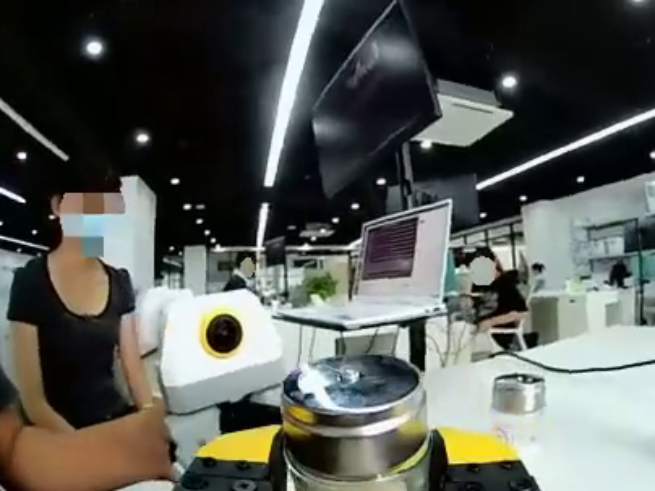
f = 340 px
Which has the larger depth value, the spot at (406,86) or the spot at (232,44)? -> spot at (232,44)
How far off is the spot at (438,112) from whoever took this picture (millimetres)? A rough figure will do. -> 600
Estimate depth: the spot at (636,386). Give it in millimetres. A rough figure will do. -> 311
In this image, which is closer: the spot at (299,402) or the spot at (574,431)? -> spot at (299,402)
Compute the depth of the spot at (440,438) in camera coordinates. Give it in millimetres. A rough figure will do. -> 85
